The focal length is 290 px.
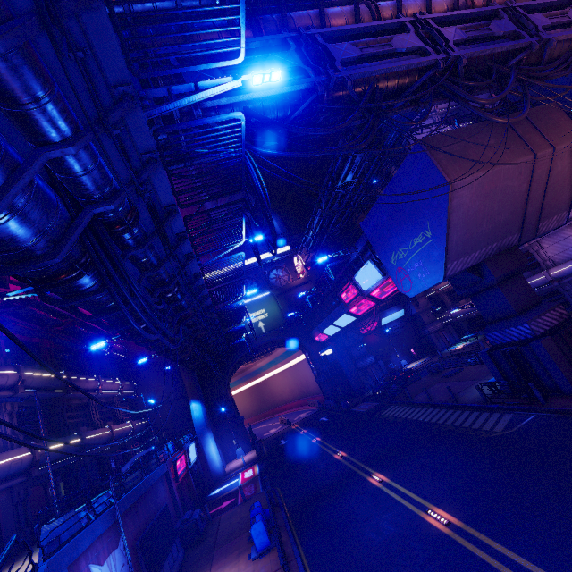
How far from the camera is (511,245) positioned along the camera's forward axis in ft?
53.8

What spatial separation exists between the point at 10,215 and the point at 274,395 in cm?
6288

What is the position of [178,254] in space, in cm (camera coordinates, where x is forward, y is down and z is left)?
(1101, -122, 415)

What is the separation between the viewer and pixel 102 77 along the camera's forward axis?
16.1 feet

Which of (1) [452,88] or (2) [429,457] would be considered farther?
(2) [429,457]

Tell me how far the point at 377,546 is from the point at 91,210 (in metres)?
13.7

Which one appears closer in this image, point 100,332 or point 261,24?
point 261,24

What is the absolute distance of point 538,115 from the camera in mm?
15586

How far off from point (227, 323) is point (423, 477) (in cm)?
1719

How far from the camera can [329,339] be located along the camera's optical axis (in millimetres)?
42156

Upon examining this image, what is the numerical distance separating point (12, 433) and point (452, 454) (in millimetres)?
23723

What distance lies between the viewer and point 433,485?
12.0 meters

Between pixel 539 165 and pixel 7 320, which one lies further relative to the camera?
pixel 7 320

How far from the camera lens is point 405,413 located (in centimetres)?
2288

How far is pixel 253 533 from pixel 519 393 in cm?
1570

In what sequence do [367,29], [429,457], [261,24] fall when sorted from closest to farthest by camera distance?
[261,24], [367,29], [429,457]

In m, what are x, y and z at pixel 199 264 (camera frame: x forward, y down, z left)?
(12.57, -0.92, 3.79)

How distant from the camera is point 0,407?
634 inches

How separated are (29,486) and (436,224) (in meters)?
26.0

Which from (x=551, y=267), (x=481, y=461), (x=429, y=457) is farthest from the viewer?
(x=551, y=267)

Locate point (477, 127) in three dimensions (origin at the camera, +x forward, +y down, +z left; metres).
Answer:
(14.55, -8.07, -9.76)

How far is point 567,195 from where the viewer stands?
55.0 ft

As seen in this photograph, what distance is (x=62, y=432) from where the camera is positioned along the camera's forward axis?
2020cm
